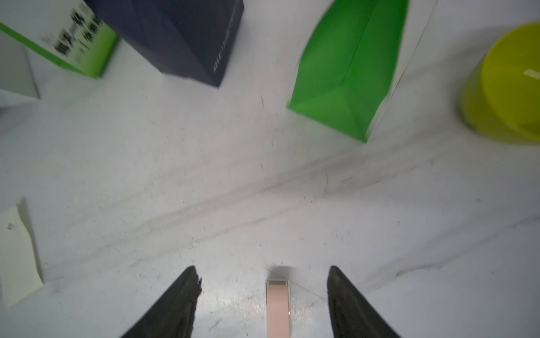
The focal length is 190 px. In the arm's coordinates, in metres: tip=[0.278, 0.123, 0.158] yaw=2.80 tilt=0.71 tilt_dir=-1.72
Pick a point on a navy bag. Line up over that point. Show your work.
Navy bag: at (182, 33)
Where the gripper would land: (281, 242)
Offset right in the picture: about -0.088 m
Offset up in the picture: about 0.191 m
Picture right, in the arm's axes = (cos(yaw), sin(yaw)) = (cos(2.80), sin(2.80)) = (-0.942, 0.335)
Picture up, in the arm's axes = (-sin(yaw), cos(yaw)) = (-0.335, -0.942)
Move = offset right * picture right + offset up * picture up = -0.088 * (-0.942, 0.335) + 0.191 * (-0.335, -0.942) = (0.019, -0.209) m
Goal = tip + move = (0.278, 0.123) + (0.019, -0.209) = (0.297, -0.086) m
Distance to move = sqrt(0.019^2 + (-0.209)^2) = 0.210 m
Lined up before the move (within 0.02 m)? 0.210 >= 0.02, so no
